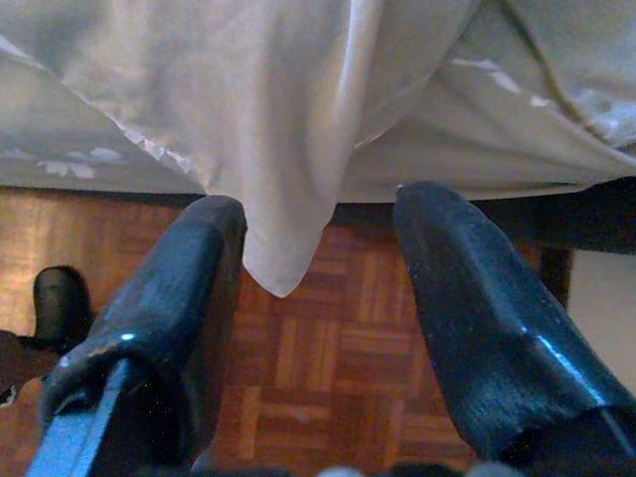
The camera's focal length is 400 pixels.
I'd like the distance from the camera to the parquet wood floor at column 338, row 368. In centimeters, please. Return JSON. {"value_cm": 99.8}
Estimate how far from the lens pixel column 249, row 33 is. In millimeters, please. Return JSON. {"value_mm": 144}
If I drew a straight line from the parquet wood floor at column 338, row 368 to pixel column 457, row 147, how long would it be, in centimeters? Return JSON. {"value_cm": 85.1}
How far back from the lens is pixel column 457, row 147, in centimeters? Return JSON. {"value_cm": 24.1}
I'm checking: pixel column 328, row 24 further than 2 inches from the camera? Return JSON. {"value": true}
